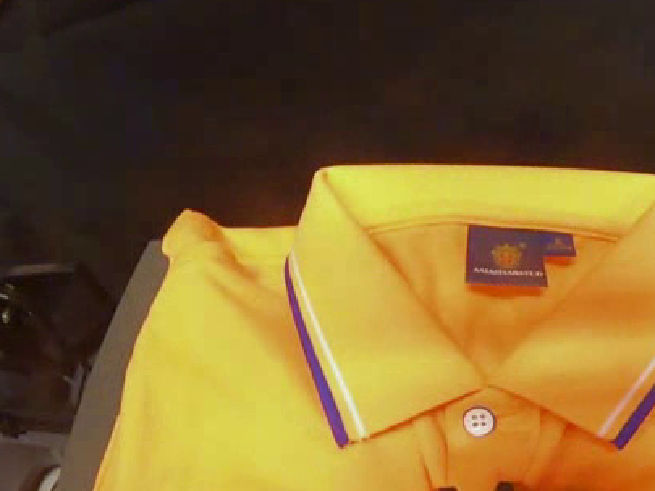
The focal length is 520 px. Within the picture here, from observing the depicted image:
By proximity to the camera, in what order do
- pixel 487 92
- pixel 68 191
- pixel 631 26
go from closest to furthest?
1. pixel 631 26
2. pixel 487 92
3. pixel 68 191

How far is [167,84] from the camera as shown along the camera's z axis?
0.597m

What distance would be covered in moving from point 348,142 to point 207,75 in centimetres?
20.3

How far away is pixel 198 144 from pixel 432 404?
58.7 cm

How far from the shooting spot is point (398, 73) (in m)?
0.554

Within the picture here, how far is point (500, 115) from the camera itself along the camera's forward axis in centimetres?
57.2

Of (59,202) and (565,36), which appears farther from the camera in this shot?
(59,202)

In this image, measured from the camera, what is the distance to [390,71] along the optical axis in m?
0.554

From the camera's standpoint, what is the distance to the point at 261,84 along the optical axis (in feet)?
1.927

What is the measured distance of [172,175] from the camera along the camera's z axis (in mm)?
711

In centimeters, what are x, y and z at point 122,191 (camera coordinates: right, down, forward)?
(-31.9, -9.6, 74.6)

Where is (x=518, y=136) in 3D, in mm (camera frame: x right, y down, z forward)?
(223, -155, 588)

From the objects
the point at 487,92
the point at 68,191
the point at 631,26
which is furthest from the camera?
the point at 68,191

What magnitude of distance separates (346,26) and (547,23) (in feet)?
0.696

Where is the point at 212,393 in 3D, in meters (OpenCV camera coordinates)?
(-0.048, 0.064, 0.193)

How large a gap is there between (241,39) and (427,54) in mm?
210

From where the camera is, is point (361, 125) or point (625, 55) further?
point (361, 125)

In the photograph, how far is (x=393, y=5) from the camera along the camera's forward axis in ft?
1.607

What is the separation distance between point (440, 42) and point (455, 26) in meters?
0.027

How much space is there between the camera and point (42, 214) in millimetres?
805

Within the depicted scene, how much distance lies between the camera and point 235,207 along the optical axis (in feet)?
2.442

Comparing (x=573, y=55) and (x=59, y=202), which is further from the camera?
(x=59, y=202)

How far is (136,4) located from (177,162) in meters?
0.260
